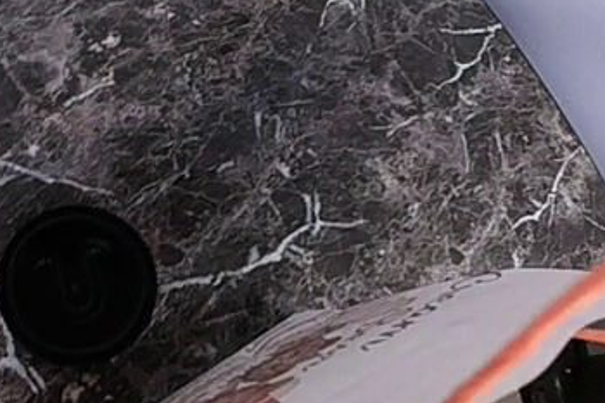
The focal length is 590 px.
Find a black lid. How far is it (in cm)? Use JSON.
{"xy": [78, 275], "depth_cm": 32.5}
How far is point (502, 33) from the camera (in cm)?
62.8
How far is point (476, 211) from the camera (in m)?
0.524
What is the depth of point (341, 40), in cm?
50.3
